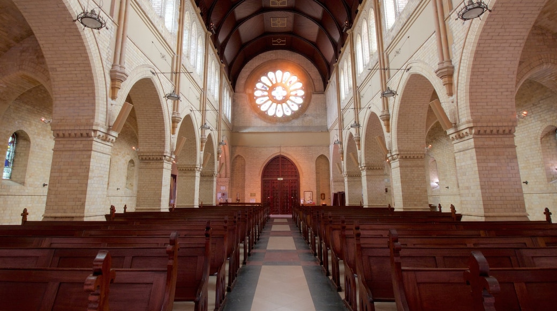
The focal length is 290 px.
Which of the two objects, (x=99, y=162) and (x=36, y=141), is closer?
(x=99, y=162)

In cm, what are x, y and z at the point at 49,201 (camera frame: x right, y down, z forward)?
(-496, 99, 632)

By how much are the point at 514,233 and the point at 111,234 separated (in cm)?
583

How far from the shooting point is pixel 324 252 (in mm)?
5586

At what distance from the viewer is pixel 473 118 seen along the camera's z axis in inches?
247

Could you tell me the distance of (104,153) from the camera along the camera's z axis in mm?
6926

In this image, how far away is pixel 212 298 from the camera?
13.1 ft

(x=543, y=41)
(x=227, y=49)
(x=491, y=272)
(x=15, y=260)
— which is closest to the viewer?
(x=491, y=272)

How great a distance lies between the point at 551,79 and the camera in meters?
8.39

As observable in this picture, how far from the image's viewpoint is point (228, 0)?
656 inches

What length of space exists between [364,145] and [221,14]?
11.0 metres

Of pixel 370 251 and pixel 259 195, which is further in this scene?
pixel 259 195

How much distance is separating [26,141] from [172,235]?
11.1 metres

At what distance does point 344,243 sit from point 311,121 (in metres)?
19.7

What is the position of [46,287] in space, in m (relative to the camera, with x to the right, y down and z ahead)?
(-1.48, 0.84, 1.87)

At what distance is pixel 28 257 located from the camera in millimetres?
2643

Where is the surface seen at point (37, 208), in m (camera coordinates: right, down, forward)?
(-8.22, 1.82, 9.99)

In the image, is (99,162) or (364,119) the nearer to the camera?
(99,162)

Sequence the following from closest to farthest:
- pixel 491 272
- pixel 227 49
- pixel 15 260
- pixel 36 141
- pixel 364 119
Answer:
pixel 491 272, pixel 15 260, pixel 36 141, pixel 364 119, pixel 227 49

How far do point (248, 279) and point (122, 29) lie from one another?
22.1 ft

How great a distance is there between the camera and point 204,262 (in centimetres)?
294

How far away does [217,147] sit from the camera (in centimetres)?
1755

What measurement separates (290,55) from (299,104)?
418 centimetres
